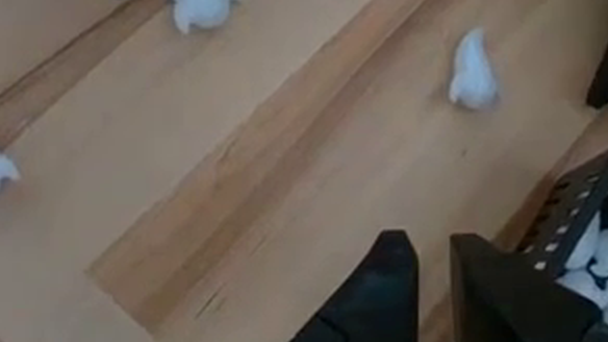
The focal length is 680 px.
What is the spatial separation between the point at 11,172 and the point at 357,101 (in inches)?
4.35

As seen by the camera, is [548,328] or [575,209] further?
[575,209]

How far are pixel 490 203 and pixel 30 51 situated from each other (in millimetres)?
162

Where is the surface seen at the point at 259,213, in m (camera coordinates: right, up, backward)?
(-0.014, -0.014, -0.228)

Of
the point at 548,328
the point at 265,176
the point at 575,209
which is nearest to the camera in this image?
the point at 548,328

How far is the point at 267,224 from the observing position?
22.8 cm

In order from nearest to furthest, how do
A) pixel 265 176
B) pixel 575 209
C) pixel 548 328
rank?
pixel 548 328
pixel 575 209
pixel 265 176

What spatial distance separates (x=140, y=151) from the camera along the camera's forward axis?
0.727 feet

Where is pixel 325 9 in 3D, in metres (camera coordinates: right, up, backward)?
(0.008, 0.057, -0.236)

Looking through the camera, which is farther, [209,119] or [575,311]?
[209,119]

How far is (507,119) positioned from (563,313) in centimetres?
18.4

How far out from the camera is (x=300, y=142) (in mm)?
232

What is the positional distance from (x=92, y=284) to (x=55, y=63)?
0.227 ft

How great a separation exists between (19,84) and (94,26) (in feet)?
0.094

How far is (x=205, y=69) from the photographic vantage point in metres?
0.227

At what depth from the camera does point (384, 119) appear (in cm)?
23.8

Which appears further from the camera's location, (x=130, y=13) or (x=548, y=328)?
(x=130, y=13)

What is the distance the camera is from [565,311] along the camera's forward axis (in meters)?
0.074

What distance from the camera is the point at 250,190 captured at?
0.747ft

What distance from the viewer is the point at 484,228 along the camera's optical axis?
0.243m

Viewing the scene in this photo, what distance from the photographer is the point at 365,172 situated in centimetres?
23.6

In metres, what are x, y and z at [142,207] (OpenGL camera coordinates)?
(-0.050, -0.011, -0.221)

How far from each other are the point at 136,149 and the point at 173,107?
0.058 ft
